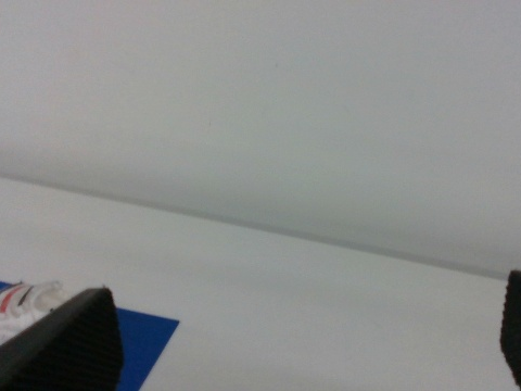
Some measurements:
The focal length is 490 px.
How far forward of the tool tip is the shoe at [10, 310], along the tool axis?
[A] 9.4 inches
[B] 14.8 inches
A
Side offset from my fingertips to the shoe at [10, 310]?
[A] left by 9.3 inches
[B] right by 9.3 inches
A
